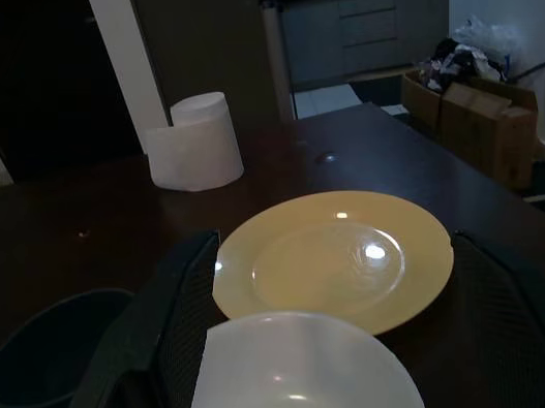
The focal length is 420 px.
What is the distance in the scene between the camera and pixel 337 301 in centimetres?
33.1

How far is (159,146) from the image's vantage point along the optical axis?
0.553 metres

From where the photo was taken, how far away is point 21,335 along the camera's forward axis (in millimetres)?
277

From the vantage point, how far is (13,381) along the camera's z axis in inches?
10.65

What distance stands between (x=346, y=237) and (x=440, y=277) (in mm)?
105

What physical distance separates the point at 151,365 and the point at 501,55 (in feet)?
6.098

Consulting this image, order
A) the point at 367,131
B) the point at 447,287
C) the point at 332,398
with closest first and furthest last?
the point at 332,398
the point at 447,287
the point at 367,131

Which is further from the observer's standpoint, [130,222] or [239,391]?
[130,222]

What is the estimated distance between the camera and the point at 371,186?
0.489 metres

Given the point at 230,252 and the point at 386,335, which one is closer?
the point at 386,335

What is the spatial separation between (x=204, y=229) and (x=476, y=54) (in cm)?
152.4

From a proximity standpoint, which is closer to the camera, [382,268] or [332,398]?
[332,398]

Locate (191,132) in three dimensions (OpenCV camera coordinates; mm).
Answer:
(-102, -91, 530)

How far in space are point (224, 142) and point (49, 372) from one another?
1.091 ft

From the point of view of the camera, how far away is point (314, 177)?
54.1 centimetres

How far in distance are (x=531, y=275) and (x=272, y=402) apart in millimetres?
203

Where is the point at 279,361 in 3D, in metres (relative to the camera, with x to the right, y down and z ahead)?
(0.005, 0.095, 0.256)

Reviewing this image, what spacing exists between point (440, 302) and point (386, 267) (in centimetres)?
5.6

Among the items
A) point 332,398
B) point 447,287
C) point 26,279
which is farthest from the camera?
point 26,279

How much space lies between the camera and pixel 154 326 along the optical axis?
0.236 feet

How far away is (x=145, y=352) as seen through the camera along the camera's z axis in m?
0.068

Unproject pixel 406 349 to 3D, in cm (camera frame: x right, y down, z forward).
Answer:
(9.1, 9.8, 28.0)

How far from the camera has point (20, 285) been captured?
45.2cm
